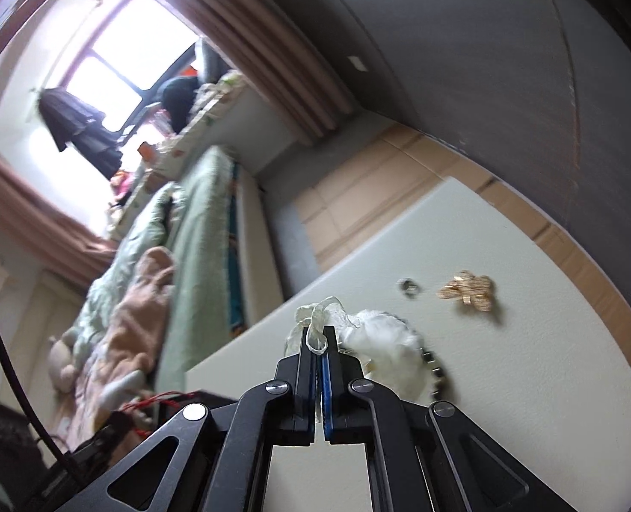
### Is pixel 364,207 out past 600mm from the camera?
Yes.

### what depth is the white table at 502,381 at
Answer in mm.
123

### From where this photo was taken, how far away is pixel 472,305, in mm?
165

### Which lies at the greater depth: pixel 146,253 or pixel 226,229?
pixel 226,229

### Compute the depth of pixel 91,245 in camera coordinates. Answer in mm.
1461

